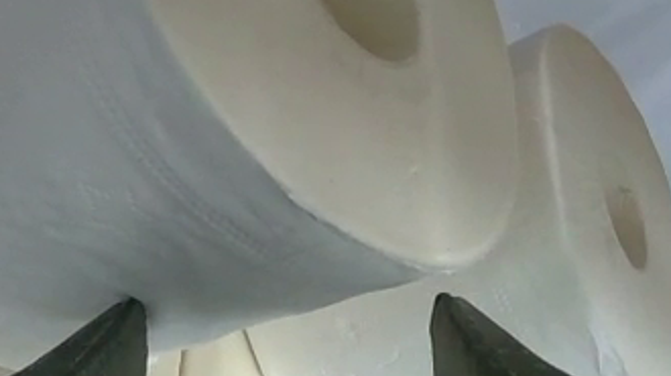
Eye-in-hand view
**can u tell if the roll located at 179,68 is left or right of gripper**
left

